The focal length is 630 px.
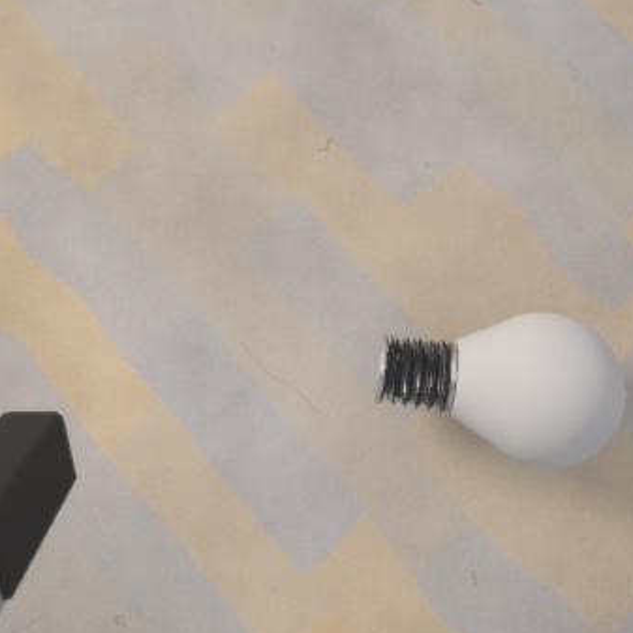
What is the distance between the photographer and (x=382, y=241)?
0.544 ft

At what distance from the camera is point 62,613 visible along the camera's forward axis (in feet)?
0.536

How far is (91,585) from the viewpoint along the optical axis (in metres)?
0.164

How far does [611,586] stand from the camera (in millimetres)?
155

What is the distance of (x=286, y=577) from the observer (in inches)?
6.31

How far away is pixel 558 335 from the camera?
13.1cm

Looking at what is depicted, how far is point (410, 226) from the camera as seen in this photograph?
16.6 cm

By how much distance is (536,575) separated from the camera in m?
0.156

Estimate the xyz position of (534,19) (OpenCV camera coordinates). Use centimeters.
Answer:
(6.1, -8.3, 16.8)

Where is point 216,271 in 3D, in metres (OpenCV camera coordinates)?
(-0.026, -0.012, 0.168)
